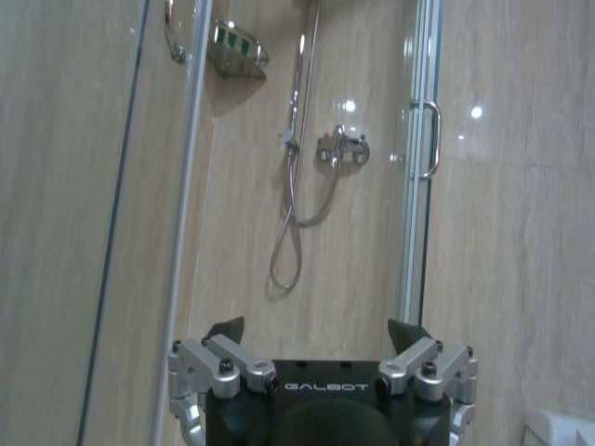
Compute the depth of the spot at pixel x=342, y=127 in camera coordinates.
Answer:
around 118.5 cm
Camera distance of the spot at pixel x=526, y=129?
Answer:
around 107.5 cm
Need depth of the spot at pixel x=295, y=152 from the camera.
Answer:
around 120.5 cm
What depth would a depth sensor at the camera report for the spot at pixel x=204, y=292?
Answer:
around 120.5 cm
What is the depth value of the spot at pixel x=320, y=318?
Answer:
around 110.6 cm
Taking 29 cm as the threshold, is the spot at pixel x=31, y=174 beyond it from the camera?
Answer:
yep
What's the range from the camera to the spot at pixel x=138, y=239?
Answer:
around 40.9 cm
